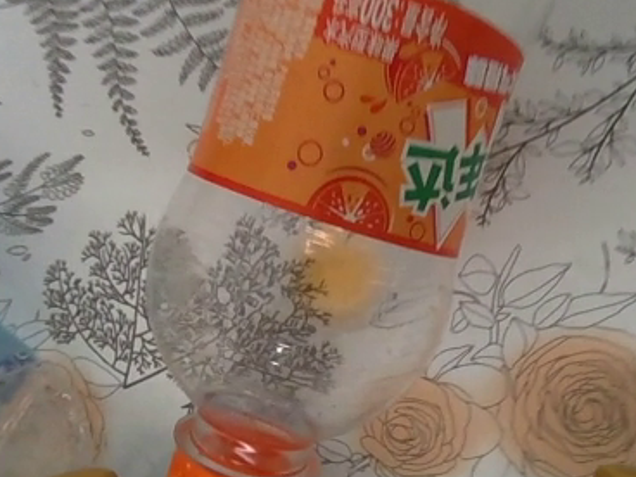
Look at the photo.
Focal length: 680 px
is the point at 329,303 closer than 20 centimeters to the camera yes
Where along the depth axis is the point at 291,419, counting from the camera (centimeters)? 13.2 centimeters, roughly.
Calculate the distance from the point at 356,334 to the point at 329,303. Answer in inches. approx 0.3 inches
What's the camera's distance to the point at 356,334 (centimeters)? It's 12.4 centimeters away.
